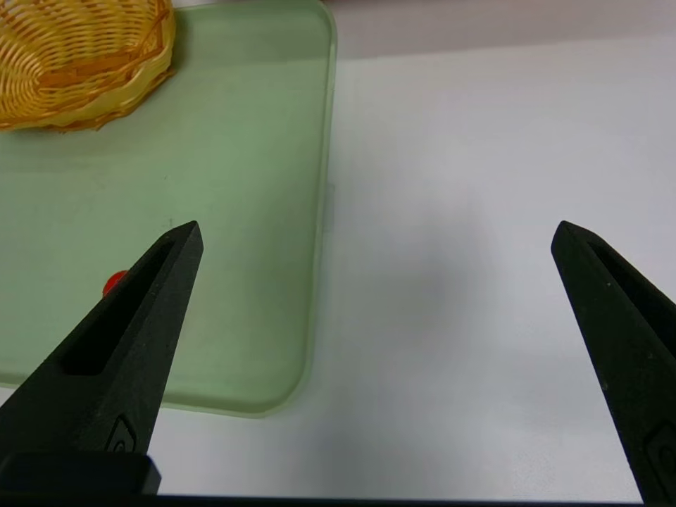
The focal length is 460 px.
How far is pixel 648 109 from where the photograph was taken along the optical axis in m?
0.246

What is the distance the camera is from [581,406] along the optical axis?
224 millimetres

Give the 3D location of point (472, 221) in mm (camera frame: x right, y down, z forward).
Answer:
(75, -18, 256)

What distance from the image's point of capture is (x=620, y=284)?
0.295 feet

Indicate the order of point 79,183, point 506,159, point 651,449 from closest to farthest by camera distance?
1. point 651,449
2. point 506,159
3. point 79,183

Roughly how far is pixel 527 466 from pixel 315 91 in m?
0.246

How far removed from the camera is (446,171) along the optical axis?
0.266 meters

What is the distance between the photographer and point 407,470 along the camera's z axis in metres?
0.236

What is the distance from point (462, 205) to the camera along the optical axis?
10.20 inches

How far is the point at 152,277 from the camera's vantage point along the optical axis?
96mm

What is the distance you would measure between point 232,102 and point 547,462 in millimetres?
282

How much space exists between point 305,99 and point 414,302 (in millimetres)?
148

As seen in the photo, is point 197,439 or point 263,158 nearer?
point 197,439

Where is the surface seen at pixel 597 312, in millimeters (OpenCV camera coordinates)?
(53, 12, 93)

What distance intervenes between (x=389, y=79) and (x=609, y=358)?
23.8cm

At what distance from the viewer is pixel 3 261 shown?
1.070ft

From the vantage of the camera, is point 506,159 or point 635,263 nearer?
point 635,263

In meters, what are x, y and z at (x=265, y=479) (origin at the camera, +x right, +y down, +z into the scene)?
(-0.040, 0.126, 0.253)

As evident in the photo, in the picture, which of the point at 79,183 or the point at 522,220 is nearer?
the point at 522,220

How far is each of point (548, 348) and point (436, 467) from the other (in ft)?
0.274

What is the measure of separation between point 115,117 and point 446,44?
0.762ft

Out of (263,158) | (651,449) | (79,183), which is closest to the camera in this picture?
(651,449)

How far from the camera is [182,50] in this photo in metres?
0.327
